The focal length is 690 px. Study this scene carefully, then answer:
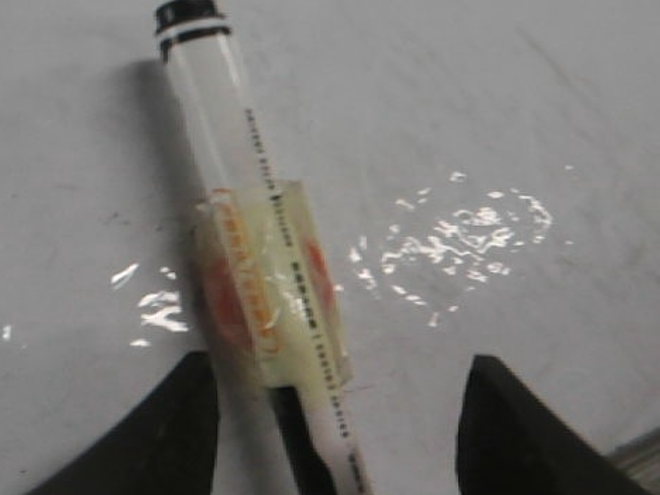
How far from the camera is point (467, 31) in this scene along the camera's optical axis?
20.1 cm

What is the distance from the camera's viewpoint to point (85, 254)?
0.148 metres

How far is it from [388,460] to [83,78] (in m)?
0.116

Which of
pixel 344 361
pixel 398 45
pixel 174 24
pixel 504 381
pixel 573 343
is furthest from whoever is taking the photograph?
pixel 573 343

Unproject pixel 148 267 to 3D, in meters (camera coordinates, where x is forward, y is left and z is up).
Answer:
(0.154, 0.040, -0.004)

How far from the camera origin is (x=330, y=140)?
6.88 inches

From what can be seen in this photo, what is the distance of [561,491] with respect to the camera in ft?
0.253

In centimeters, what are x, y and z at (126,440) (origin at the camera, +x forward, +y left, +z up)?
(8.5, 2.4, -2.3)

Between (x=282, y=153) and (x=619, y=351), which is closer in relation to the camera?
(x=282, y=153)

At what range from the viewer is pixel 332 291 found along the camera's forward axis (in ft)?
0.549

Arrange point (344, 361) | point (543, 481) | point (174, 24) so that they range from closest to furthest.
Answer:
point (543, 481) → point (174, 24) → point (344, 361)

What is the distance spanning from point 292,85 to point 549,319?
103 millimetres

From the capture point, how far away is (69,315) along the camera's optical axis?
0.147m

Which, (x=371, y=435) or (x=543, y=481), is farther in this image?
(x=371, y=435)

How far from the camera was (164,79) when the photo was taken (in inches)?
6.18

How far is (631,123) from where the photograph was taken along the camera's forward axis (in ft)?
0.770

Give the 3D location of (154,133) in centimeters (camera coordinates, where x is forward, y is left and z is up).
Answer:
(15.6, 3.9, 2.6)

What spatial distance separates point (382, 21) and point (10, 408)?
5.07 inches

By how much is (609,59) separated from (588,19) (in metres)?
0.016

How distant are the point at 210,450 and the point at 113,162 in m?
0.074

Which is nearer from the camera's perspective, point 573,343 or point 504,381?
point 504,381

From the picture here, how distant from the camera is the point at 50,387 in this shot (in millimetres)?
145

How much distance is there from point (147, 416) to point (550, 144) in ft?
0.533
